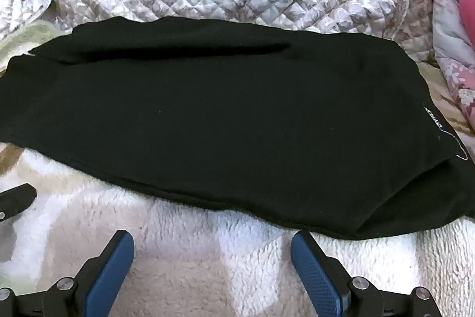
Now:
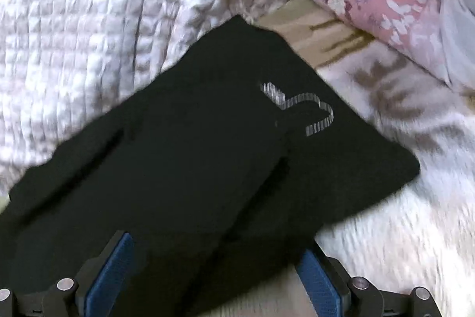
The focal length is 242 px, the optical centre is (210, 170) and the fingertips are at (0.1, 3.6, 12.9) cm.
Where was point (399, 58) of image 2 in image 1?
out of view
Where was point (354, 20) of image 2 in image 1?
[472, 116]
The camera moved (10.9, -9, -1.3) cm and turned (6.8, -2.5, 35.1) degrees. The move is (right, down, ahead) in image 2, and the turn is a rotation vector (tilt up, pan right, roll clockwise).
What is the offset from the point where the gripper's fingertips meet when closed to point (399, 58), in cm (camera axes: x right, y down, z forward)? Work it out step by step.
Same point in image 1: out of view, so can't triangulate
Estimated depth ≈ 14.8 cm
Right of the camera ≈ 16.9 cm
Down from the camera ≈ -10.0 cm
From the fingertips = (right, down, depth) - fingertips = (16.9, -10.0, 14.8) - (0.1, 3.6, 12.9) = (16.8, -13.6, 1.9) cm
Between the fingers? no
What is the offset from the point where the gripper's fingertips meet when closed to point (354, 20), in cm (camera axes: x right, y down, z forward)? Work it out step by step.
Same point in image 1: (472, 116)
Lens distortion: too large to triangulate
Estimated depth ≈ 19.1 cm
Right of the camera ≈ 15.8 cm
Down from the camera ≈ -16.4 cm
From the fingertips = (right, down, depth) - fingertips = (15.8, -16.4, 19.1) - (0.1, 3.6, 12.9) = (15.7, -20.0, 6.2) cm
Between the fingers? no
